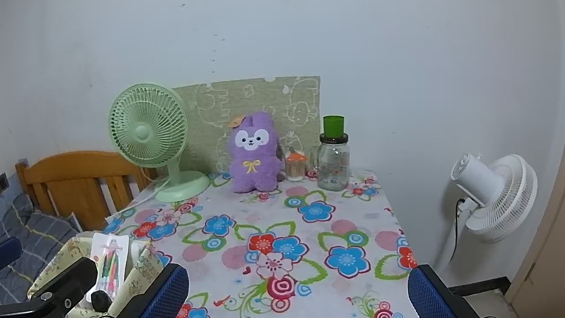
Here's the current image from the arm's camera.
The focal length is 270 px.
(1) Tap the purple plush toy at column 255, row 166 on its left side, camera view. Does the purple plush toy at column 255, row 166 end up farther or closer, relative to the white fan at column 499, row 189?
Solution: closer
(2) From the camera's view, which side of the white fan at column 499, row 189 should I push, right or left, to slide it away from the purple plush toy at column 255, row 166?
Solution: left
